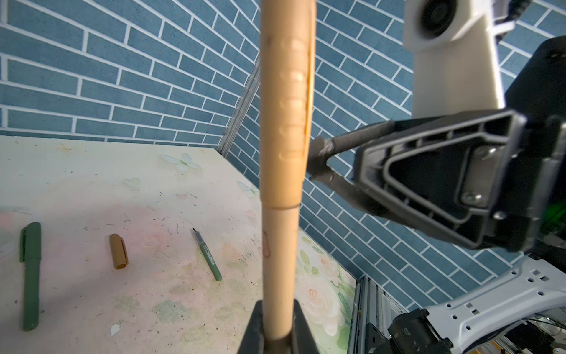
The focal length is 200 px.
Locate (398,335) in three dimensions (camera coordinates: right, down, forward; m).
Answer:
(0.227, 0.243, 0.364)

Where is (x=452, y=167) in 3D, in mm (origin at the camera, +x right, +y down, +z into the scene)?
(88, -12, 98)

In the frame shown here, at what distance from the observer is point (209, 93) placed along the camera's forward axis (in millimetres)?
651

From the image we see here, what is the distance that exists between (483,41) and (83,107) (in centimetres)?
61.6

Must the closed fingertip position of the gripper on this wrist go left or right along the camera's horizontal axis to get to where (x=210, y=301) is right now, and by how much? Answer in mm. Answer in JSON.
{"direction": "left", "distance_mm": 109}

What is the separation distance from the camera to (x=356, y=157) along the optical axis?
8.7cm

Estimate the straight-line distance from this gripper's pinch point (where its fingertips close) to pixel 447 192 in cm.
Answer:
10.3

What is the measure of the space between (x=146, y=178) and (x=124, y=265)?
233mm

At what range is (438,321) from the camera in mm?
338

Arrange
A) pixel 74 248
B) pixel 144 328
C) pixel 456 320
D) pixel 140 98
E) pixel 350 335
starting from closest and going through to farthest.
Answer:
pixel 144 328
pixel 74 248
pixel 456 320
pixel 350 335
pixel 140 98

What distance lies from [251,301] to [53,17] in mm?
561

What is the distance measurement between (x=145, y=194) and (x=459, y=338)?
2.058 ft

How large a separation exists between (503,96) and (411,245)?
2.115ft

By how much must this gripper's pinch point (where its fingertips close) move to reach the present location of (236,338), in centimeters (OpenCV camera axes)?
(-6.0, 16.2, 21.9)

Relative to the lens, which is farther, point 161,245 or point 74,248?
point 161,245

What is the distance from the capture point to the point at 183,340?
27.4 centimetres

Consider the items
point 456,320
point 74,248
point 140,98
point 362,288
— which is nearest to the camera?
point 74,248

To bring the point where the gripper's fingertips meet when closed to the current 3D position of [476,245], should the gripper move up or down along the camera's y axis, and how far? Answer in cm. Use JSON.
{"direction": "up", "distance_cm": 2.7}

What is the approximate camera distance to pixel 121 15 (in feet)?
1.26

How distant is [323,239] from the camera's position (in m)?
0.75

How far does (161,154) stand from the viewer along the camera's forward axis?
57.9 centimetres

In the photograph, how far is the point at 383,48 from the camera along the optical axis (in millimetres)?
576

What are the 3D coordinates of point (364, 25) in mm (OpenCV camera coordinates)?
(263, -465, 588)

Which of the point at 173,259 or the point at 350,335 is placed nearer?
the point at 173,259

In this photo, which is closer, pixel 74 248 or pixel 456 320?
pixel 74 248

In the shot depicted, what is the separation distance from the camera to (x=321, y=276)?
555 millimetres

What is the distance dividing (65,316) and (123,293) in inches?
2.29
